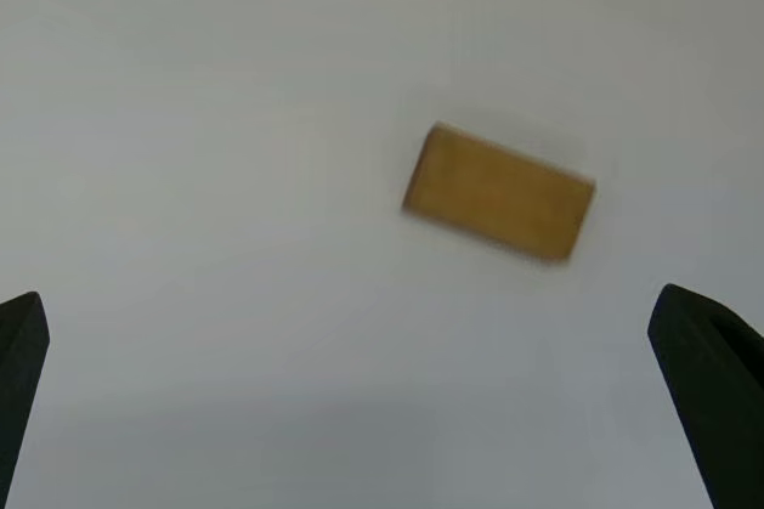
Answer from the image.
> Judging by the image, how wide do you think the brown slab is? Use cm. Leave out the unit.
3.6
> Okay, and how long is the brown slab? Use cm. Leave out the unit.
6.8
